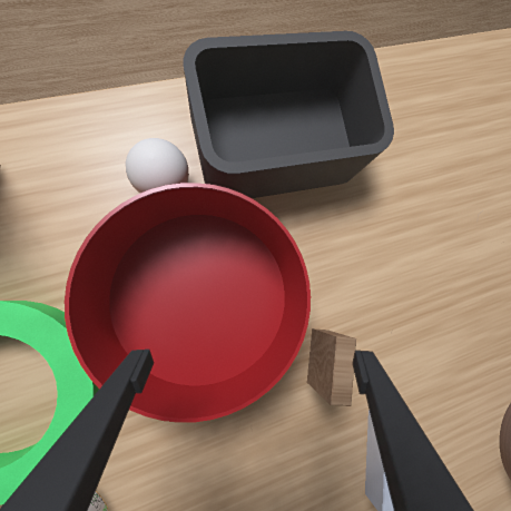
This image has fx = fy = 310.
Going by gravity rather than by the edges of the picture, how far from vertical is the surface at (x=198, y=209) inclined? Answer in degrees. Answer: 2
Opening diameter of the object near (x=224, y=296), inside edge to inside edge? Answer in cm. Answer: 12.4
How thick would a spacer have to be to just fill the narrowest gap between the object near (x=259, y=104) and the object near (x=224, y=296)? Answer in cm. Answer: 1.0
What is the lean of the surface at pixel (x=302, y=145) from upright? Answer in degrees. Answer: 90
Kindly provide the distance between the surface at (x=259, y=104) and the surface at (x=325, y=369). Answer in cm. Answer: 20.2
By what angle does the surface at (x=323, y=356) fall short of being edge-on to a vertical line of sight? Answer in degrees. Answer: 0
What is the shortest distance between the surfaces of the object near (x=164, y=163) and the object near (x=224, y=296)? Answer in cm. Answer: 0.7
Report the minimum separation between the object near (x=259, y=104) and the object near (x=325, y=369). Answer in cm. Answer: 10.8
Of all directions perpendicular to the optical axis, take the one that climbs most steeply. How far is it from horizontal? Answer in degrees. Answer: 10
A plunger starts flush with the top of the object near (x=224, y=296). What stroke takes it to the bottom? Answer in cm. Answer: 5.8
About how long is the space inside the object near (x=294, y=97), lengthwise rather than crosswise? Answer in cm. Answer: 11.3
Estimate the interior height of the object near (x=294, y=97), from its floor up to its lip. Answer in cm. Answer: 5.0
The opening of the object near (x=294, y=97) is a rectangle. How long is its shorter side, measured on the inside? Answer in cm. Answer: 7.1
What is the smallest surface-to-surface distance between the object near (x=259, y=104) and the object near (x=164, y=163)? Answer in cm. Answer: 0.9
